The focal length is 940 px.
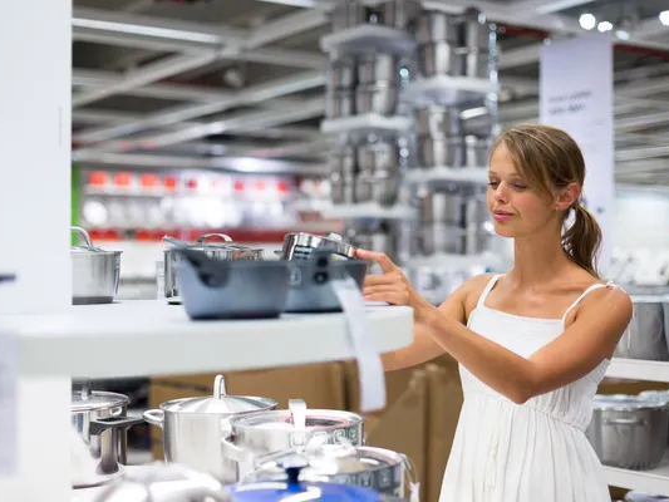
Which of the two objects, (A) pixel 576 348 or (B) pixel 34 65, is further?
(A) pixel 576 348

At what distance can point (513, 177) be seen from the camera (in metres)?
2.25

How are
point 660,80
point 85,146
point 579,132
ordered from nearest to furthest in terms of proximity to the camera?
point 579,132 → point 660,80 → point 85,146

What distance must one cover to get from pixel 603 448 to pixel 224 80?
771 cm

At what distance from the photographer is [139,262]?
47.4ft

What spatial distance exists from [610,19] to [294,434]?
6079 mm

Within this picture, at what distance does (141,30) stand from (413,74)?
2.24m

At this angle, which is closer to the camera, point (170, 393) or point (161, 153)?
point (170, 393)

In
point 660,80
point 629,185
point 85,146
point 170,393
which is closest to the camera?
point 170,393

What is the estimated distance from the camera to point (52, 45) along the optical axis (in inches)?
61.5

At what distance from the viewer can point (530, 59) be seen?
870cm

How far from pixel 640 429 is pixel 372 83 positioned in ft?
10.6

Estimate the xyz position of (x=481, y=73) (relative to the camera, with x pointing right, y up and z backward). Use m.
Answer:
(0.94, 1.13, -5.99)

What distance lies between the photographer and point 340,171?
20.3 ft

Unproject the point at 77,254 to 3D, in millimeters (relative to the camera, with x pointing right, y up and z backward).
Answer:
(-468, -6, -1713)

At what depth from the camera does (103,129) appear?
44.6ft

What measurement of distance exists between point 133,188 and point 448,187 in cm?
1011

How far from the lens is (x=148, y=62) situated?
945cm

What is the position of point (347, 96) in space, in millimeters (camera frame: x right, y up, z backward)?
(81, 1004, -6086)

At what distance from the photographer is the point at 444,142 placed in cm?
591

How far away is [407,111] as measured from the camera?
21.3 ft

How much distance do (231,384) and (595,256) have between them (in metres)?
2.53

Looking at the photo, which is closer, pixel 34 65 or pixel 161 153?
pixel 34 65
